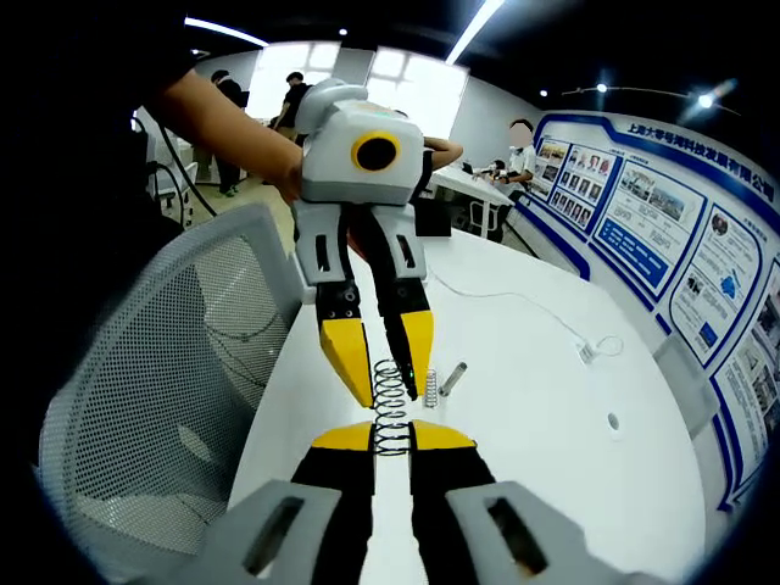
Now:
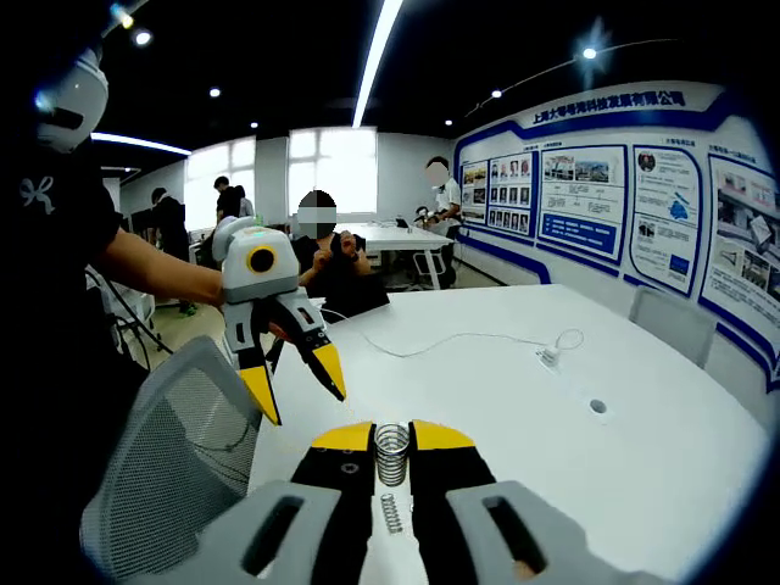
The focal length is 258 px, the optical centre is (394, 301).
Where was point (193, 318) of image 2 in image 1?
[234, 199]
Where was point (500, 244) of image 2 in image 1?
[554, 226]
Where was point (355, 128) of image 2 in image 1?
[447, 64]
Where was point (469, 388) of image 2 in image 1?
[517, 350]
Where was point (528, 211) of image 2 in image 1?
[592, 208]
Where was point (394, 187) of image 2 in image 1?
[469, 131]
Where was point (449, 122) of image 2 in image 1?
[544, 93]
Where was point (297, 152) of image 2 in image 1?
[381, 69]
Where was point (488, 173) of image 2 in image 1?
[566, 156]
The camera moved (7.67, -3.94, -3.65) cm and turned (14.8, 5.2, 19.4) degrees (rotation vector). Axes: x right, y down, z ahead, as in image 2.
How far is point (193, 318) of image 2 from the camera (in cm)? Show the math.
Same point in image 1: (234, 199)
Lens distortion: too large to triangulate
Depth ≈ 241.3 cm
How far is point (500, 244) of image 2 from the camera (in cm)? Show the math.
Same point in image 1: (554, 226)
Lens distortion: too large to triangulate
Depth ≈ 339.0 cm
